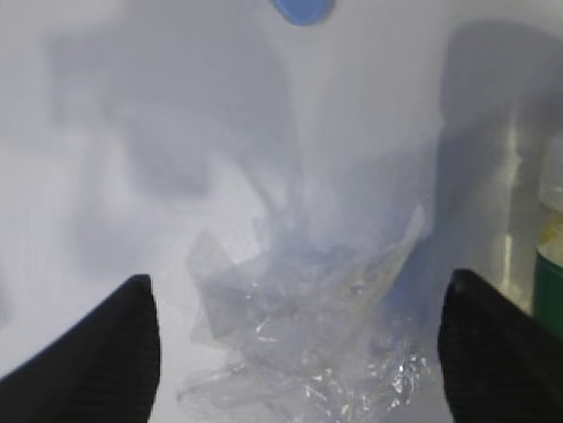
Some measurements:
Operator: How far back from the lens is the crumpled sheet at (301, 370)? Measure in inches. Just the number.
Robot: 7.5
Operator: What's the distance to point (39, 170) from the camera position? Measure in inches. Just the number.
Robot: 6.7
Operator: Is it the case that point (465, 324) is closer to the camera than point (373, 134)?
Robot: Yes.
